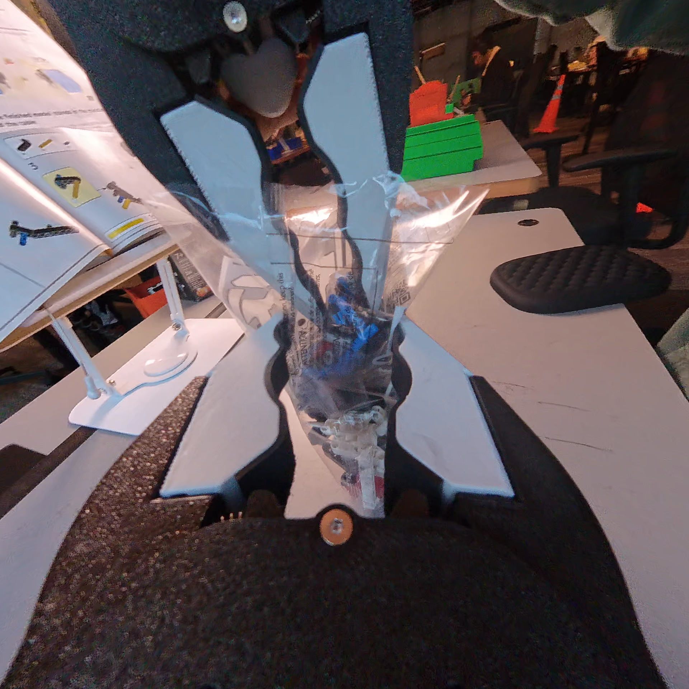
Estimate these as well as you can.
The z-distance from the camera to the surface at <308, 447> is 27.5 cm.
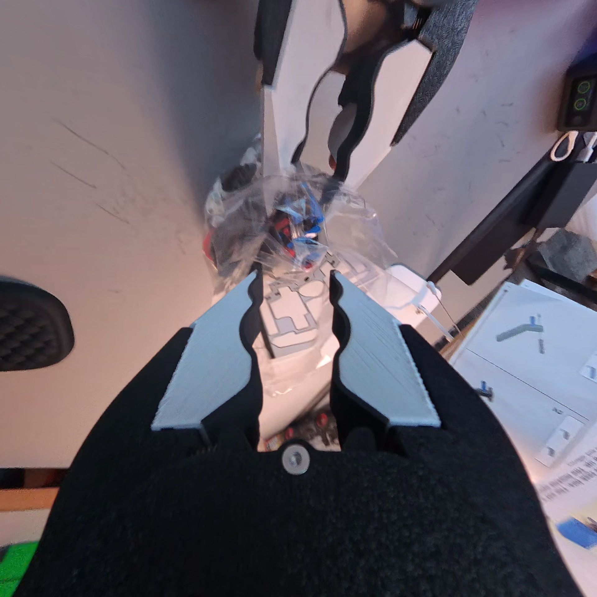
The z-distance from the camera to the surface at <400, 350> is 8.3 cm.
